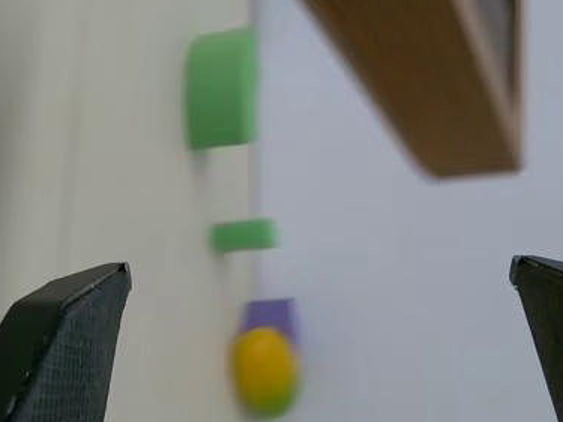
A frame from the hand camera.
Please report the distance between the lens and pixel [255, 356]. I need it in centimetres. Answer in JSON. -> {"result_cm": 47.5}
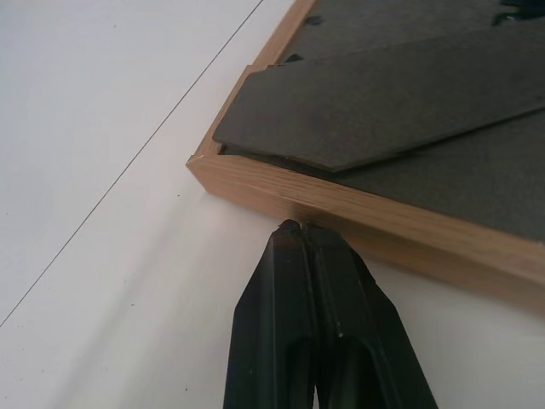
Please report the distance between the lens and pixel [196, 158]. I need it in centimetres. Answer in JSON. -> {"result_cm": 11.6}
